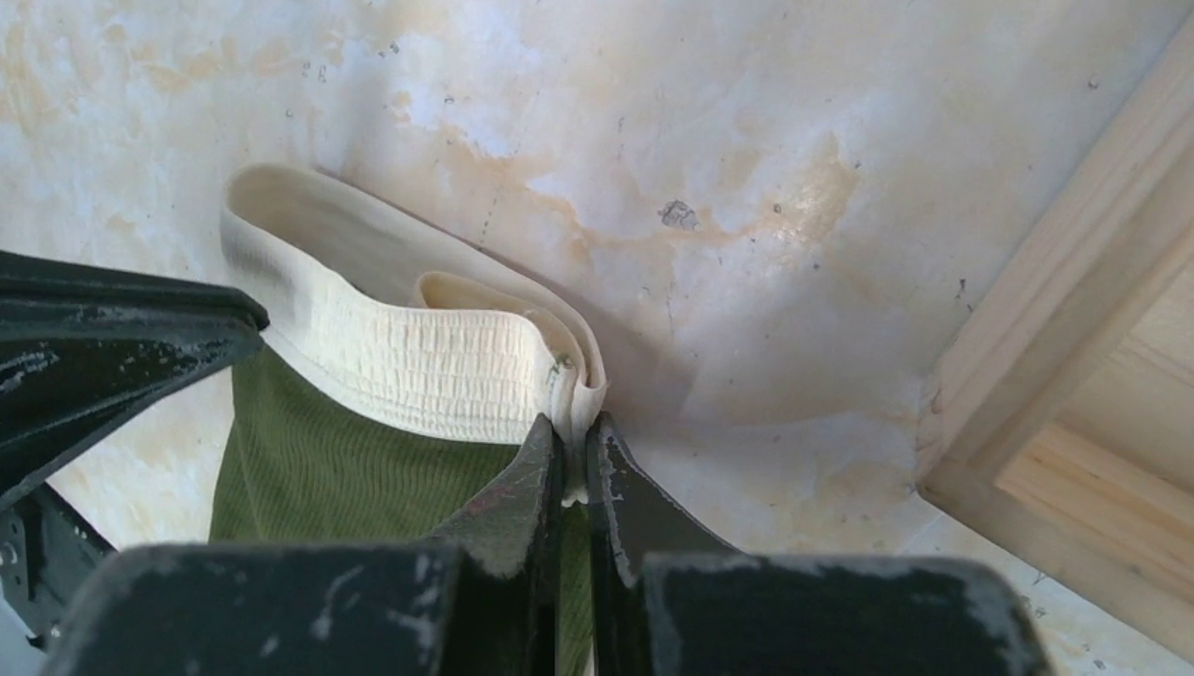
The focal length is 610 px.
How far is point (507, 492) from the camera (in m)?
0.094
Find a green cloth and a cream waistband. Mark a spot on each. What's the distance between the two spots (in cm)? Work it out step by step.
Green cloth: pixel (330, 478), depth ~ 18.7 cm
Cream waistband: pixel (441, 345), depth ~ 14.7 cm
Gap in the image plane ~ 6.1 cm
Depth gap = 18.7 - 14.7 = 4.0 cm
Straight-line distance = sqrt(gap in the image plane**2 + depth gap**2) = sqrt(6.1**2 + 4.0**2) = 7.3 cm
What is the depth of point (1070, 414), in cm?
10.2
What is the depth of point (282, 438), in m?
0.193
